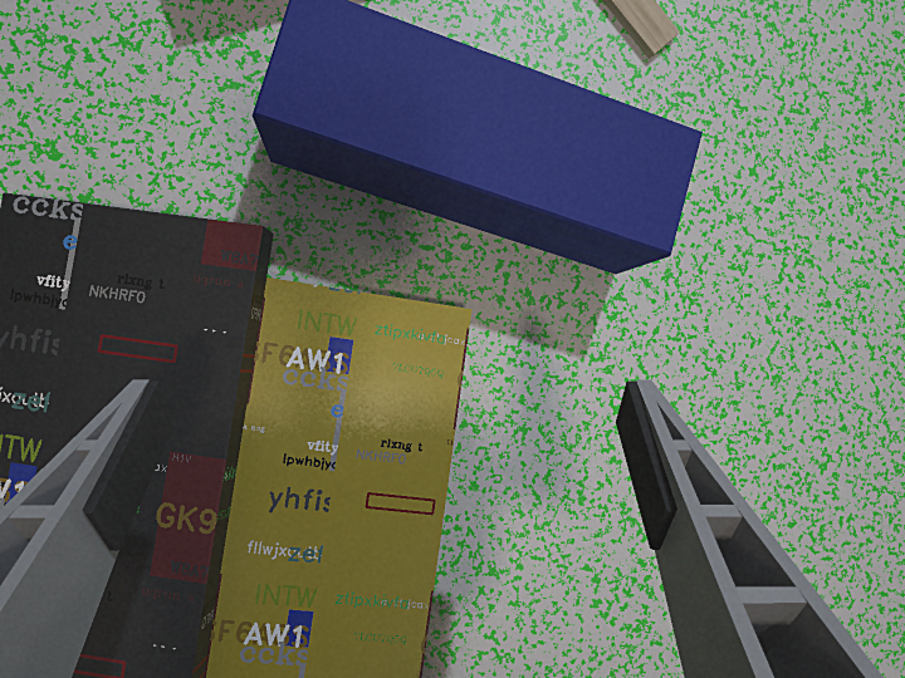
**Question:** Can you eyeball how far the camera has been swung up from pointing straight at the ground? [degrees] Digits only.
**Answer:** 10

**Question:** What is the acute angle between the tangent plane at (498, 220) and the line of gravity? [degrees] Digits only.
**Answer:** 0

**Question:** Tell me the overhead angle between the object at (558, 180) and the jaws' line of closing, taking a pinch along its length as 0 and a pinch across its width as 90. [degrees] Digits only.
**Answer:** 16

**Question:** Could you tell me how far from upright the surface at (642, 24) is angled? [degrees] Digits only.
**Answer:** 90

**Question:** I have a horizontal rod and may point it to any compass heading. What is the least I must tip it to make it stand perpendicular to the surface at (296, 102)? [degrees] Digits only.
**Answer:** 90

